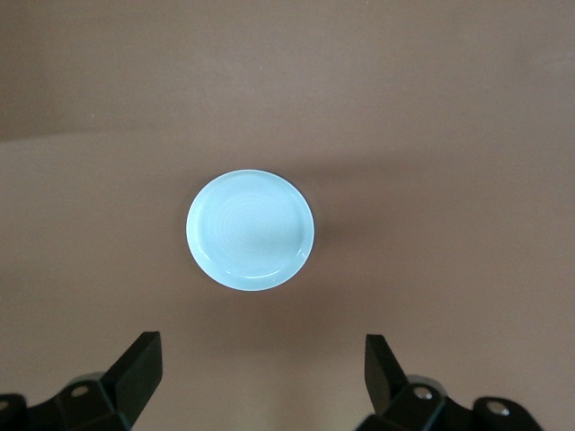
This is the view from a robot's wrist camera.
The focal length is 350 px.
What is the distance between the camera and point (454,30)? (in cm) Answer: 45 centimeters
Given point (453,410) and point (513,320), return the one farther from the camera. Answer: point (513,320)
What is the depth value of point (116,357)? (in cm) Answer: 57 centimeters
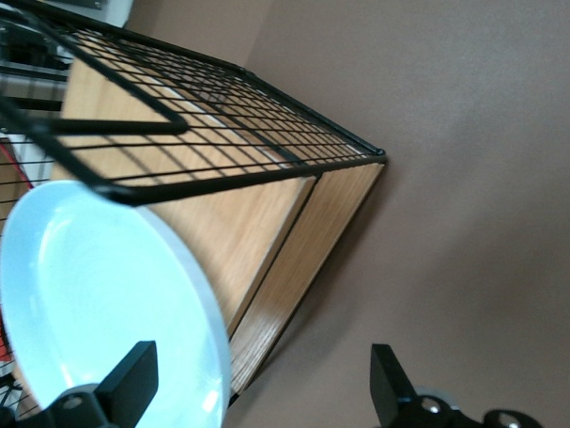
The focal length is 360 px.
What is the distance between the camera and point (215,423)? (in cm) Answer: 18 centimeters
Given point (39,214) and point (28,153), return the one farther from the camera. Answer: point (28,153)
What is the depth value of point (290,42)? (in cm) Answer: 32 centimeters
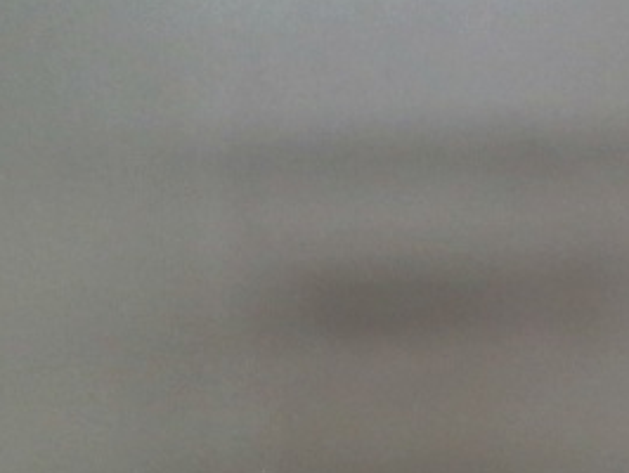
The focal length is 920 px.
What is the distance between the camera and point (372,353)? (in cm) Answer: 57 centimeters
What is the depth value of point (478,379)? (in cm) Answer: 57 centimeters
